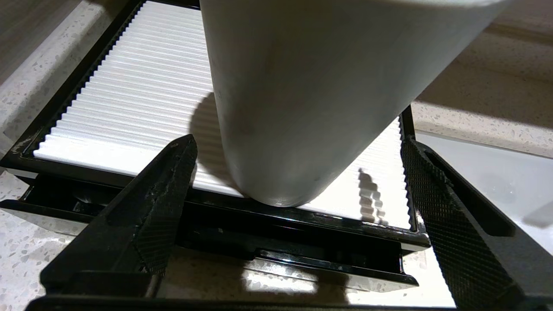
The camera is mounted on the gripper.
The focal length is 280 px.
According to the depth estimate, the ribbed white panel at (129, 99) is 16.2 cm from the camera.
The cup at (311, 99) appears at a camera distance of 6.7 cm.
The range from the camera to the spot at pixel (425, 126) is 28.4 cm.
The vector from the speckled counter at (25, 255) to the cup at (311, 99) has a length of 20.9 cm.
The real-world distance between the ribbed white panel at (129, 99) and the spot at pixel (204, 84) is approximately 4.4 cm.
